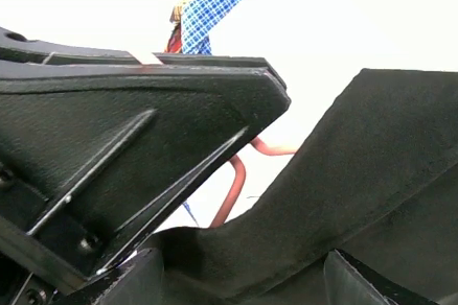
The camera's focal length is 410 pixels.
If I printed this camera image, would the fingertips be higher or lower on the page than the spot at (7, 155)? Lower.
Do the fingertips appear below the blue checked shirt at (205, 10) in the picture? Yes.
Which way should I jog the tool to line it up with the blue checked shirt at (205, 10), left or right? Left.
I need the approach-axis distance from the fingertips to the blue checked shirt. About 35.0 cm.
